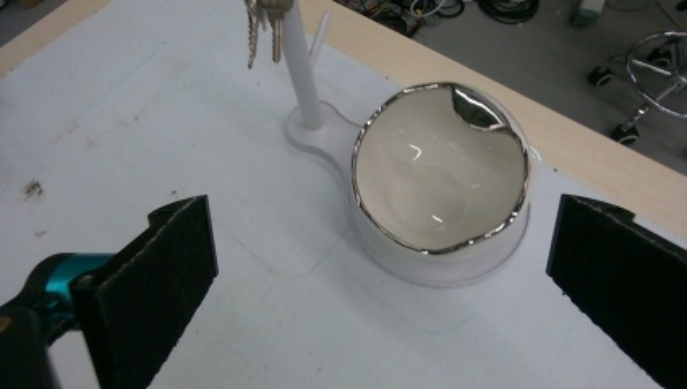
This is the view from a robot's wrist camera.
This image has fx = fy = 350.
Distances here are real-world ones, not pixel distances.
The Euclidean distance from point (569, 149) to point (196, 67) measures 432 mm.
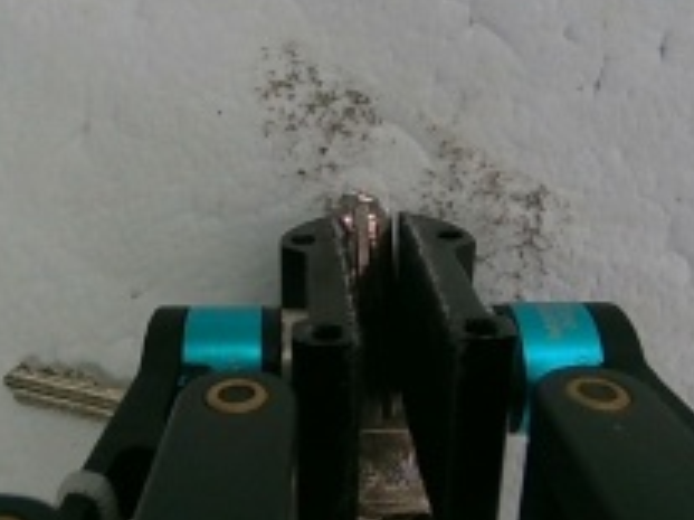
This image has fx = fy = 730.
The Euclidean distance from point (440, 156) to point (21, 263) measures 69 mm.
